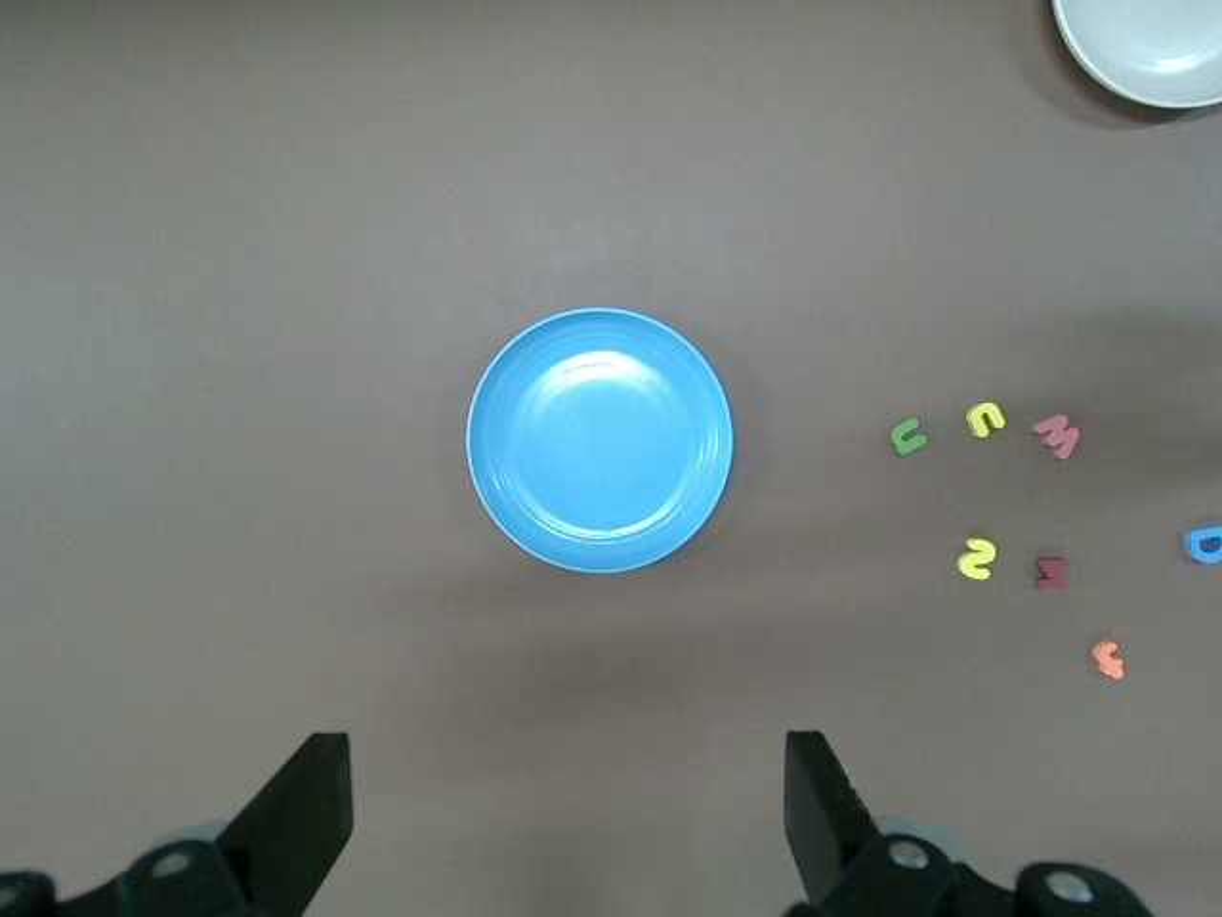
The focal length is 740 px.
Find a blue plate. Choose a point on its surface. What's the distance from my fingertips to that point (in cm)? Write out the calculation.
Where the fingertips would meet: pixel (570, 746), depth ≈ 16.4 cm
Blue plate: pixel (600, 434), depth ≈ 56.7 cm
Ahead = object depth − fingertip depth = 56.7 − 16.4 = 40.3 cm
Right of the fingertips ≈ -0.2 cm
Down from the fingertips ≈ -8.7 cm
Straight-line distance = √(ahead² + right² + down²) = √(40.3² + (-0.2)² + (-8.7)²) = 41.2 cm
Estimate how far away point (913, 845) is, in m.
0.10
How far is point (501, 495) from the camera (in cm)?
56.3
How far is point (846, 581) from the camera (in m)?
0.59
